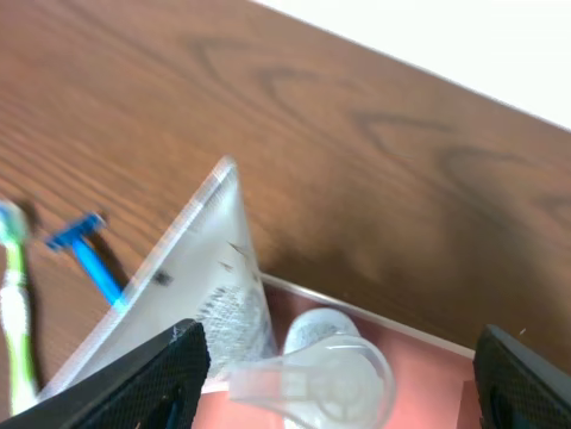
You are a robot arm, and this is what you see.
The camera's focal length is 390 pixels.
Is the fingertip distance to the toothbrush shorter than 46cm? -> yes
